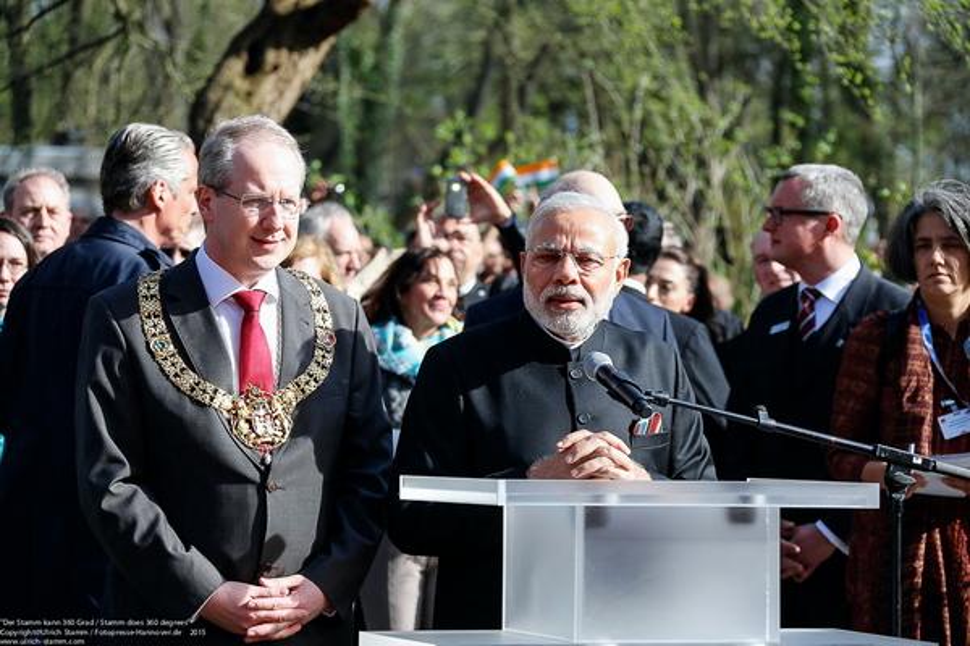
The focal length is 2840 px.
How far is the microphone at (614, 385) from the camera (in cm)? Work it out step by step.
Edge pixels: (588, 355), (650, 415)
Real span parallel to the image plane ~ 21.4 cm
Span in the image = sqrt((650 - 588)**2 + (415 - 355)**2) = 86 px
Depth = focal length * real span / span in the image = 2840 * 21.4 / 86 = 706.7 cm
